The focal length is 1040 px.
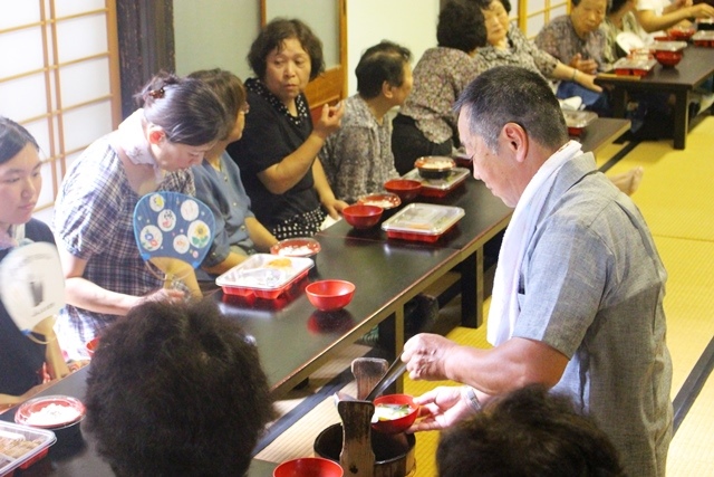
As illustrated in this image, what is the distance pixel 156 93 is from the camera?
10.0 feet

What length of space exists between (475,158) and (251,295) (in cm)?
107

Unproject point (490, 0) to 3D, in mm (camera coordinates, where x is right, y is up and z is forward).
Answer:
(719, 1281, 5590)

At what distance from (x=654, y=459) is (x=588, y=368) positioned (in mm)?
254

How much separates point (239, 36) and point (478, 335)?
6.90ft

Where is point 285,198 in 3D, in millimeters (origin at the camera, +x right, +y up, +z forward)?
(-296, 165, 4266)

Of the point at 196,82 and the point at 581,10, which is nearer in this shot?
the point at 196,82

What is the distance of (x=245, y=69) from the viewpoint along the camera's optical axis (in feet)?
17.9

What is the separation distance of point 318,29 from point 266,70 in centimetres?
217

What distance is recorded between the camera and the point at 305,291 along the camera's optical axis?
3.12 meters

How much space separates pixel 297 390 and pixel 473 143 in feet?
6.21

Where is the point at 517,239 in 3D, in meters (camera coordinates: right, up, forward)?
(0.34, 0.00, 2.18)

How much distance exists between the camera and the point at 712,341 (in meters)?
4.25

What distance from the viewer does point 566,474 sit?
107cm

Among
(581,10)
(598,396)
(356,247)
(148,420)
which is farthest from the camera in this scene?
(581,10)

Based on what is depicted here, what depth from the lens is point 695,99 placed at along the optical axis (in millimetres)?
7762

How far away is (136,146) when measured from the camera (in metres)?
3.09

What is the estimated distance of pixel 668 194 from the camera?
6.11m

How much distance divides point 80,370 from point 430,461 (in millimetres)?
1204

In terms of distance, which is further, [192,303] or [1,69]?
[1,69]

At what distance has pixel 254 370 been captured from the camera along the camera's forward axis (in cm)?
158

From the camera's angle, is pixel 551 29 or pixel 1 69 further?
pixel 551 29

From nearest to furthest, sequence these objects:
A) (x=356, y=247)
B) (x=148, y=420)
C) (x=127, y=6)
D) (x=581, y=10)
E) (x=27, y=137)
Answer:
1. (x=148, y=420)
2. (x=27, y=137)
3. (x=356, y=247)
4. (x=127, y=6)
5. (x=581, y=10)
